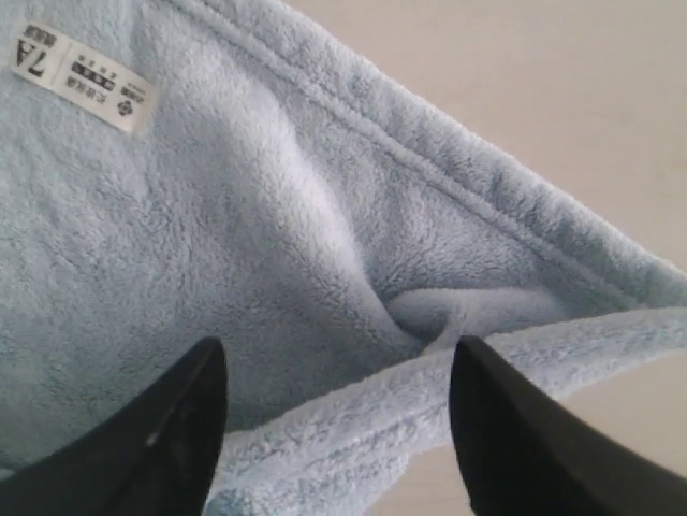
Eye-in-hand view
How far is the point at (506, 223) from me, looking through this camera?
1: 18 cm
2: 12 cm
1
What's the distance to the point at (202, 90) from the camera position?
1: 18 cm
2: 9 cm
1
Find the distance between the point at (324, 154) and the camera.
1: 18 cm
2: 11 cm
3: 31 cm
1
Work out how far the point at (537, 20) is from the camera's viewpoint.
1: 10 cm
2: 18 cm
2
